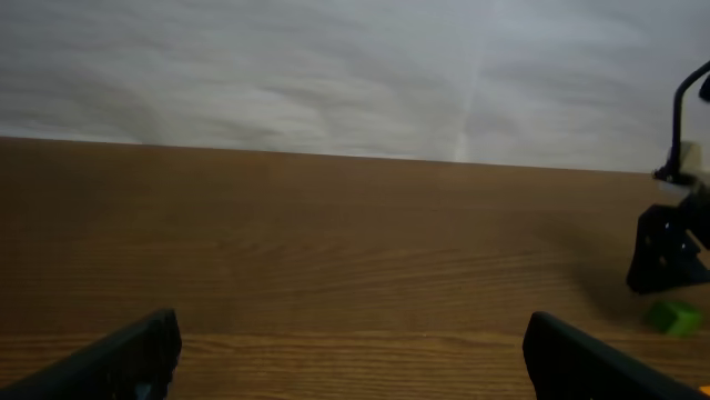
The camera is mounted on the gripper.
With respect to the fingers, the green cube located at column 673, row 317 is located on the right.
The green cube located at column 673, row 317 has a depth from the camera of 334 mm.
